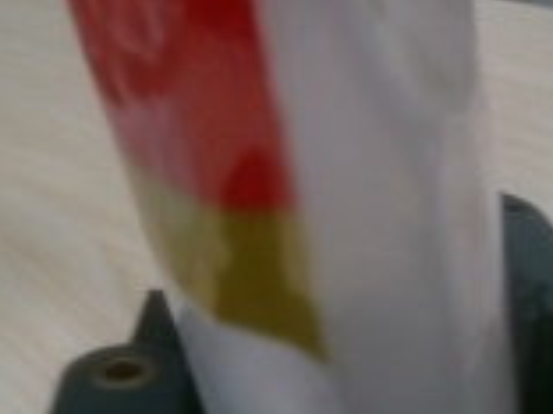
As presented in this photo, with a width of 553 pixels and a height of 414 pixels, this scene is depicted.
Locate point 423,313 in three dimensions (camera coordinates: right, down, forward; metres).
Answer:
(0.011, 0.008, 0.059)

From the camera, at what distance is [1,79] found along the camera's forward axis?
414mm

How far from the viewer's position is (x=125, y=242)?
0.274 metres

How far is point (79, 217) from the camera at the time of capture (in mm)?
290

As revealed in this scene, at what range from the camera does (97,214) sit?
0.954 feet

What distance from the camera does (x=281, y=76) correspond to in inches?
2.11

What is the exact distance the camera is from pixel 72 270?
0.855ft

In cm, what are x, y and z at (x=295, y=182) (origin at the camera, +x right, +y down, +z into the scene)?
(0.1, -0.2, 5.6)

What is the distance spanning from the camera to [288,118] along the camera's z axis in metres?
0.054

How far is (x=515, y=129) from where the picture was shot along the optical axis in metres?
0.327

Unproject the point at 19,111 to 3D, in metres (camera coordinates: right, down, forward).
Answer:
(-0.126, -0.047, 0.378)

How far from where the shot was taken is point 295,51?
0.053 meters
